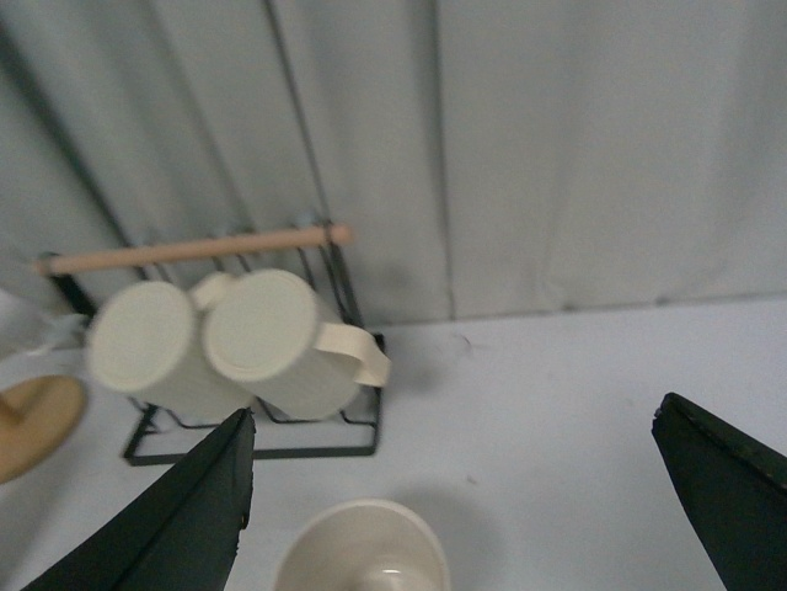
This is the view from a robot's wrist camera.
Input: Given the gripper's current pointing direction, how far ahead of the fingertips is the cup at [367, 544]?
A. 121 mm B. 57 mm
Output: A
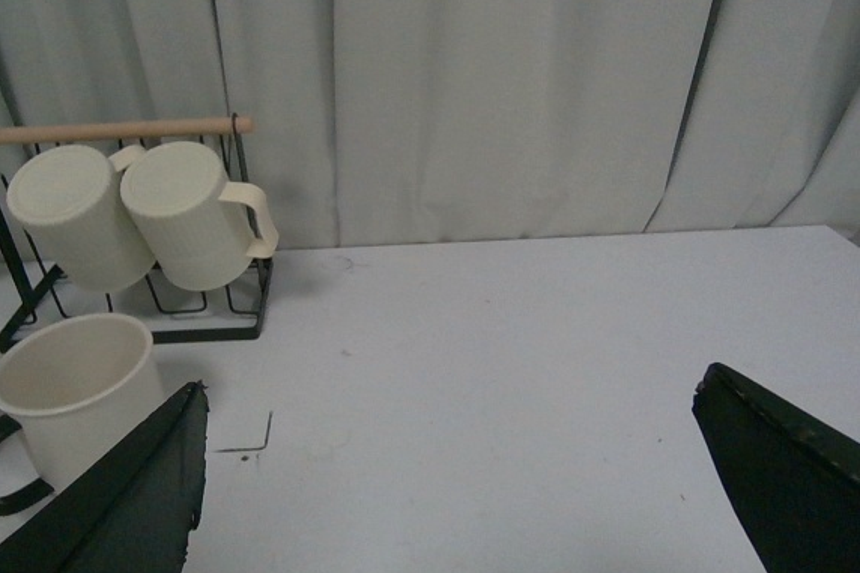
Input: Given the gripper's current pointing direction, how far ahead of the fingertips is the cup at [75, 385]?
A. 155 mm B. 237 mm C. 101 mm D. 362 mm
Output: B
